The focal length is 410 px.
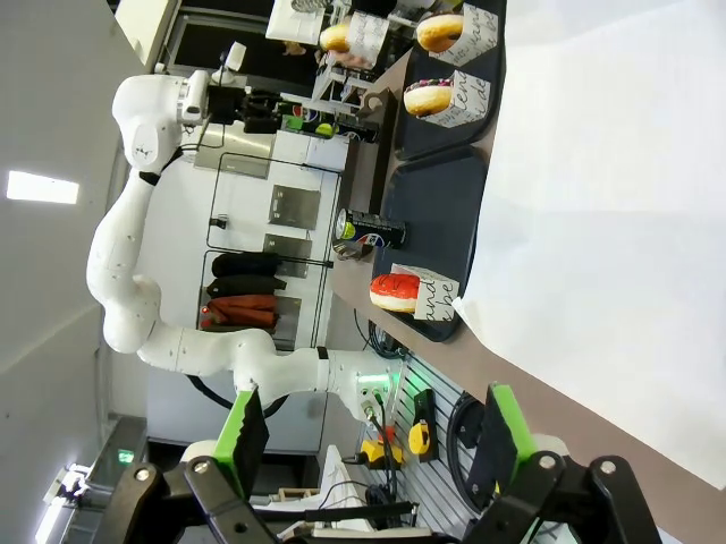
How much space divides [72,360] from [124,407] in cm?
126.4

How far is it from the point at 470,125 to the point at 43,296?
9.262 ft

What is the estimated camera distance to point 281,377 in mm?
970

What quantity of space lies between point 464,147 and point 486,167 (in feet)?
0.23

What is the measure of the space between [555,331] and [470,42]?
0.39 m

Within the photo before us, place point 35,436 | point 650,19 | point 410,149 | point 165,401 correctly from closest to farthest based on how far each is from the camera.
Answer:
point 650,19, point 410,149, point 35,436, point 165,401

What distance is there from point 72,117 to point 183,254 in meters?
2.13

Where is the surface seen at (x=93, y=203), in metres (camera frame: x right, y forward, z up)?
(-2.171, 2.763, 0.616)

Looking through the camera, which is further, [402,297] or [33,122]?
[33,122]

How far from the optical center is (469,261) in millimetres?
500

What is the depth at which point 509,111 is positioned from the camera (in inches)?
15.64

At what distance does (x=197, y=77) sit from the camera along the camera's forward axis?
0.58 m

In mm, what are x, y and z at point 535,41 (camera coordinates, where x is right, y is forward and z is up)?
(185, 361, 256)

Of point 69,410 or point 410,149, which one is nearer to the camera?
point 410,149

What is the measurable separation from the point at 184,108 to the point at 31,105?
195.0 centimetres

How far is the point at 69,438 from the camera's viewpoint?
2555 mm

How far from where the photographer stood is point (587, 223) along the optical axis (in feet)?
1.02

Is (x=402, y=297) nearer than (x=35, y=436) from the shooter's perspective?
Yes

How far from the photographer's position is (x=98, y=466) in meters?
2.96

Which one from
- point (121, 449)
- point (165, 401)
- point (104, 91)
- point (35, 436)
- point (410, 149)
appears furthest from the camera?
point (165, 401)

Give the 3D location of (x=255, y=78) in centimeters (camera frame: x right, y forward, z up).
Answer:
(-119.0, 404.6, 222.0)

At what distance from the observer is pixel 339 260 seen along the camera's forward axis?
1089 millimetres

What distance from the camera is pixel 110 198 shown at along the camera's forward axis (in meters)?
3.04
